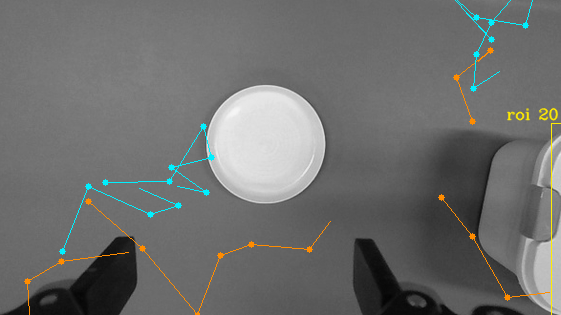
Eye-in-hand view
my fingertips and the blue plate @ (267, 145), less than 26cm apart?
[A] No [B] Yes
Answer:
A
